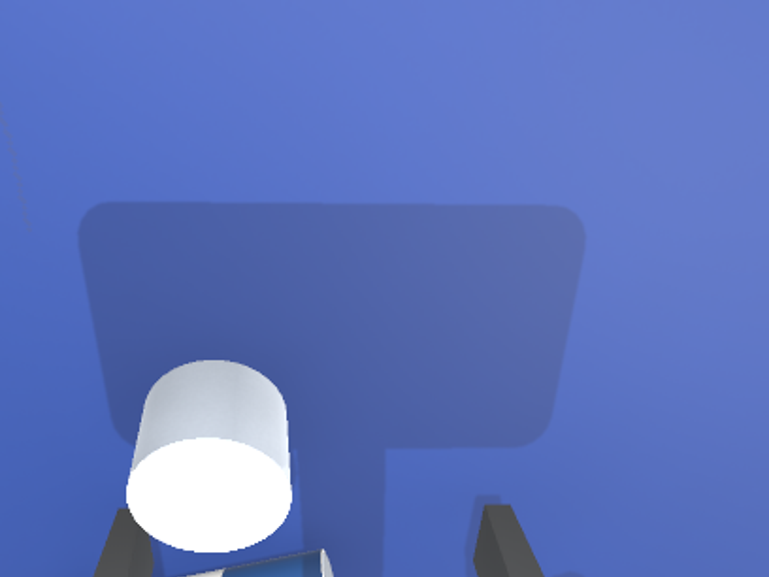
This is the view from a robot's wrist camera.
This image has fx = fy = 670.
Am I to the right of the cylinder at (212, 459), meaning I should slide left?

yes

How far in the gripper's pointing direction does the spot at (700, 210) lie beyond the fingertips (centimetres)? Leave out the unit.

0.7

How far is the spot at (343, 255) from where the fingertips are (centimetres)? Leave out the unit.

6.3

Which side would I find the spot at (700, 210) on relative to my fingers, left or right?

right

